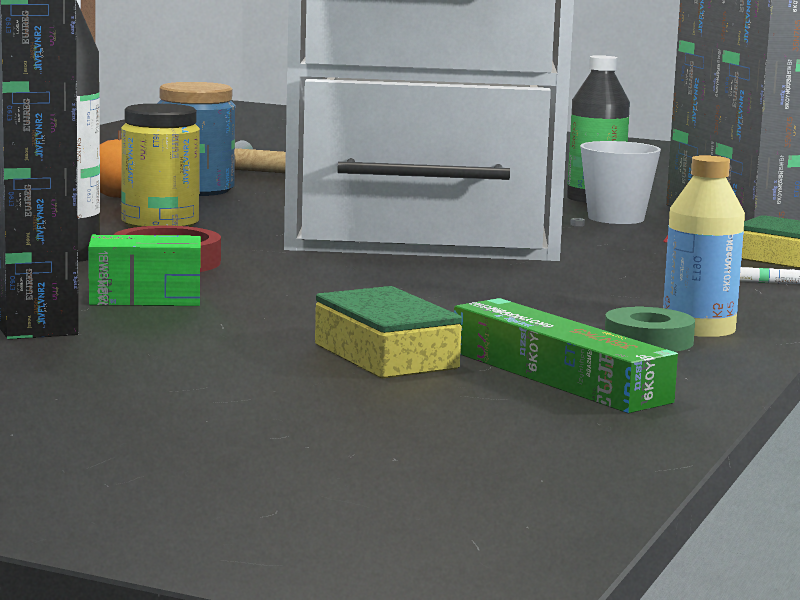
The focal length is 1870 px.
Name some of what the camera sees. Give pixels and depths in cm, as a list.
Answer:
- bottle (596, 118): 202.7 cm
- box (144, 270): 152.8 cm

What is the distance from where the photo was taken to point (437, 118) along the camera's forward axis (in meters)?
1.72

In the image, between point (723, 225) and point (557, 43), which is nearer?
point (723, 225)

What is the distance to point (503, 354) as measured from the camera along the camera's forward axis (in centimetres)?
137.9

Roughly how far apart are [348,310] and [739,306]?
0.40m

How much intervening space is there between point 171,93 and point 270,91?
2814 mm

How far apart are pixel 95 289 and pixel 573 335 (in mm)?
419

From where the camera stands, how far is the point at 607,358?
1294mm

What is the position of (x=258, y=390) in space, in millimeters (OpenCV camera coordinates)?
(-99, 64, 1310)

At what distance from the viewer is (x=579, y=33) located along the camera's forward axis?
540.0cm

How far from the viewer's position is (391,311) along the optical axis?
137.8cm

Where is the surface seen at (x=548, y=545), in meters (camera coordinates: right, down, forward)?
(0.082, 0.136, 1.037)

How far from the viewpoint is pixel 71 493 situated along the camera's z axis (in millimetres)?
1093

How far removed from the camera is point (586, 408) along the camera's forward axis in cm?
129.4

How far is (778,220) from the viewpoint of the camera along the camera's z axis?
71.06 inches

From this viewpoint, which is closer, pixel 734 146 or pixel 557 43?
pixel 557 43

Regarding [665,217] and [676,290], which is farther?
[665,217]

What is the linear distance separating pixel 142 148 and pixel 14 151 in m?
0.42
